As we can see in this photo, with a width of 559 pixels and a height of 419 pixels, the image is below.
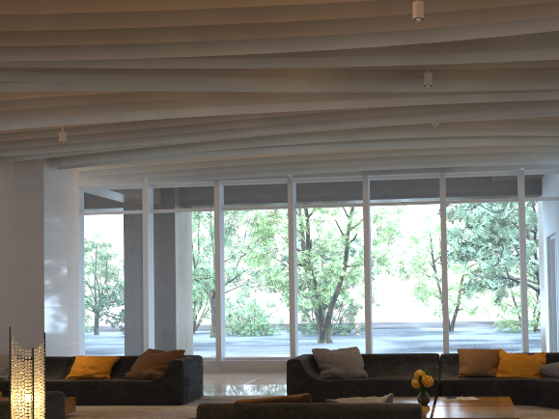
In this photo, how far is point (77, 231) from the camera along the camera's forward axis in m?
15.1

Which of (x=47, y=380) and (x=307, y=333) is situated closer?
(x=47, y=380)

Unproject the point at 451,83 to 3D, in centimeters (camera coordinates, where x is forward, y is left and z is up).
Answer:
(891, -179, 131)

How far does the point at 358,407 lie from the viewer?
6074 mm

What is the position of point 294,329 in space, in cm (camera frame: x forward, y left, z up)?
(1538, -28, -217)

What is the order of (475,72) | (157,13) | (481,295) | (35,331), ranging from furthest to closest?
(481,295), (35,331), (475,72), (157,13)

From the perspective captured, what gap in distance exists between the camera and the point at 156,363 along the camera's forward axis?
11.4m

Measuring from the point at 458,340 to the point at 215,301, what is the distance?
4454 mm

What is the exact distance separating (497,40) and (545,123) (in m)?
3.99

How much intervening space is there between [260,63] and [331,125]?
2.99 meters

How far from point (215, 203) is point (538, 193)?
583 centimetres

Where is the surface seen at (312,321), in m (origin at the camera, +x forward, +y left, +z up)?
(15.55, -0.60, -2.04)

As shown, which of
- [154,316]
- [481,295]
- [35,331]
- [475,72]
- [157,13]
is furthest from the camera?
[154,316]

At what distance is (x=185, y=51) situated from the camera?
7.73m

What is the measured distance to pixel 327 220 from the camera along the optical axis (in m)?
15.7

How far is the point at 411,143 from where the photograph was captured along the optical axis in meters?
12.5

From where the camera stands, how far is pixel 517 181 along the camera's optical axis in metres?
15.0

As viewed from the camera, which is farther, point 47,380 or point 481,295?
point 481,295

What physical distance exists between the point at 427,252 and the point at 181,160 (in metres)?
4.68

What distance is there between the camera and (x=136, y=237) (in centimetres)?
1641

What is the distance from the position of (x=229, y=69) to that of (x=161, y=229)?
7949mm

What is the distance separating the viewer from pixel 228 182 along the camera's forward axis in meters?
16.1

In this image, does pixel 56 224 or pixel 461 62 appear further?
pixel 56 224
